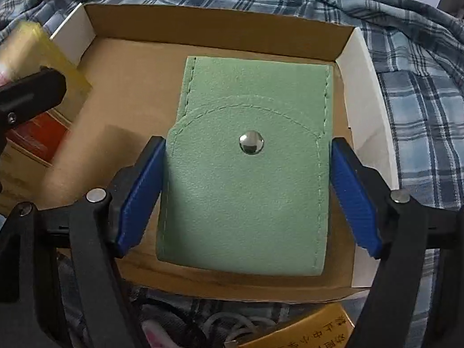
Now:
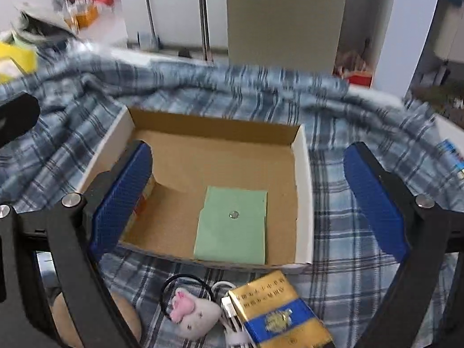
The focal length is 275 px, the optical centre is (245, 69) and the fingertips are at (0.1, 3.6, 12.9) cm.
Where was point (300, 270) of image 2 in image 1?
[364, 298]
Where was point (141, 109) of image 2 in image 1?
[104, 5]
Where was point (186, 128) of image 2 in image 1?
[172, 34]
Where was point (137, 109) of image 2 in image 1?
[97, 5]
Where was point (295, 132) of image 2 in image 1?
[345, 37]
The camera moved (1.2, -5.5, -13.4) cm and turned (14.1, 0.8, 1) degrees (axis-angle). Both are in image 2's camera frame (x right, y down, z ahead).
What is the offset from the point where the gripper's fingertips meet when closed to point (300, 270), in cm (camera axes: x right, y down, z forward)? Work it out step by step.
Match in image 1: (364, 298)
Lens distortion: large, but it has little effect on this depth
Corrected for the turn = (364, 298) rotated by (-14.1, -0.8, -1) degrees = (400, 440)
Shift in y = 440 − 270 = 170 px
Pixels from centre = 440 − 69 = 371 px
Depth = (focal length × move down − pixels from centre × move ahead) / shift = (275 × (-5.5) − 371 × (-13.4)) / 170 = (-1512.5 − (-4971.4)) / 170 = 3458.9 / 170 = 20.3 cm
Right of the camera ≈ 5.2 cm
Down from the camera ≈ 18.8 cm
From the fingertips = (right, down, depth) − fingertips = (5.2, 18.8, 20.3) − (0.1, 3.6, 12.9) = (5.1, 15.2, 7.4) cm
Between the fingers? no
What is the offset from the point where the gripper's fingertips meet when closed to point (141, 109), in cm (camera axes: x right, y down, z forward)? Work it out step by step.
Match in image 1: (104, 5)
Lens distortion: too large to triangulate
Depth by eye ≈ 34.9 cm
Right of the camera ≈ -13.9 cm
Down from the camera ≈ 5.4 cm
From the fingertips = (right, down, depth) − fingertips = (-13.9, 5.4, 34.9) − (0.1, 3.6, 12.9) = (-14.0, 1.8, 22.0) cm
Between the fingers? no
